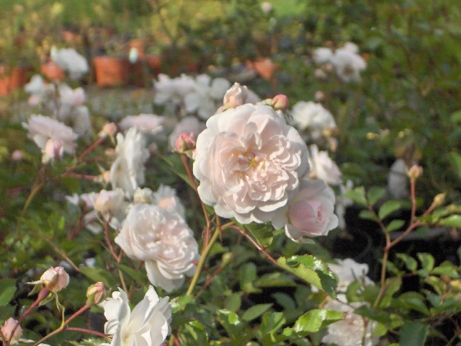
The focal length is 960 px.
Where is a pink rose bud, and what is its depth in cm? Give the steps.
Location: (55, 279)
Opposite edges: (40, 280), (68, 277)
Apparent span = √((68 - 40)² + (280 - 277)²) = 28 px
Actual span ≈ 1.6 cm
Depth = focal length × actual span / apparent span = 960 × 1.6 / 28 = 54.9 cm
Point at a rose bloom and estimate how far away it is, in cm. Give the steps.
Location: (248, 163)
Opposite edges: (244, 222), (254, 105)
Apparent span = √((254 - 244)² + (222 - 105)²) = 117 px
Actual span ≈ 6.7 cm
Depth = focal length × actual span / apparent span = 960 × 6.7 / 117 = 55.0 cm
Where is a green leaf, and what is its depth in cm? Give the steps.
Location: (310, 272)
Opposite edges: (281, 256), (336, 285)
Apparent span = √((336 - 281)² + (285 - 256)²) = 62 px
Actual span ≈ 3.6 cm
Depth = focal length × actual span / apparent span = 960 × 3.6 / 62 = 55.7 cm
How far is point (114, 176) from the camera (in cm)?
72.9
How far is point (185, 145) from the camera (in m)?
0.583
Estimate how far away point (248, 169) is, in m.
0.552
